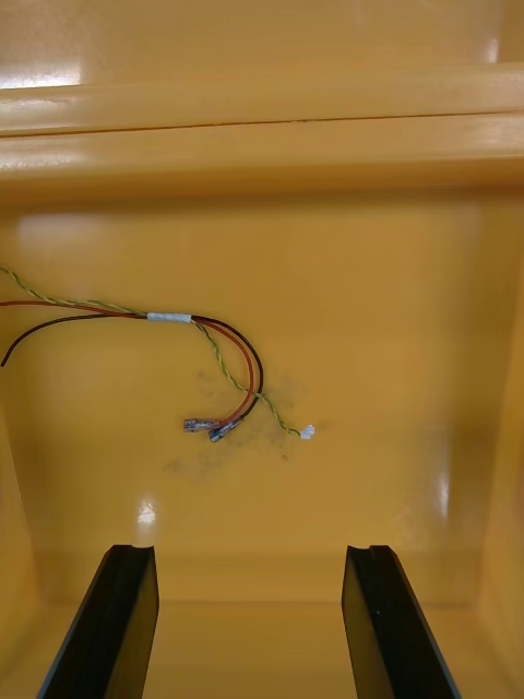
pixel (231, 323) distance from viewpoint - 23.8 centimetres.
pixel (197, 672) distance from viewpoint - 25.2 centimetres.
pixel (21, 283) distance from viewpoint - 23.7 centimetres.
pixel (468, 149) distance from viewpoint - 15.1 centimetres.
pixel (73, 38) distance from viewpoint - 20.2 centimetres.
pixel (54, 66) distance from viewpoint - 20.6 centimetres.
